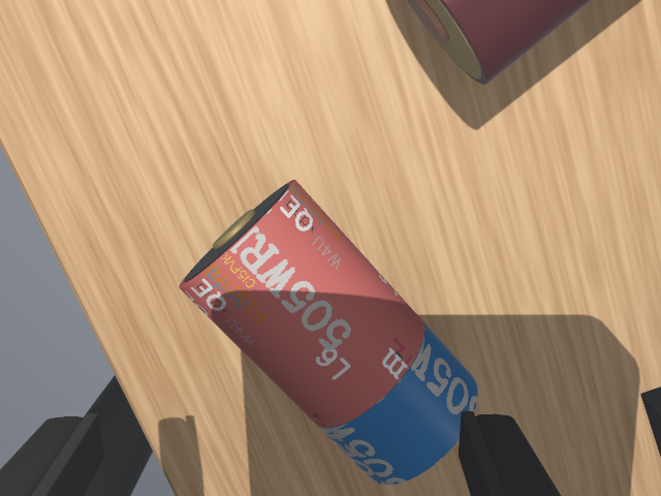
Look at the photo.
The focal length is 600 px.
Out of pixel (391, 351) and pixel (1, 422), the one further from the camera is pixel (1, 422).
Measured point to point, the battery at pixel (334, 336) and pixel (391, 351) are 0.013 m apart.
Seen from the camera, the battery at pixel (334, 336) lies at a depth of 0.115 m.
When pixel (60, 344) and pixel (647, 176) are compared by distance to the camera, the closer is pixel (647, 176).
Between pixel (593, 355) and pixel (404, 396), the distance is 0.060 m.
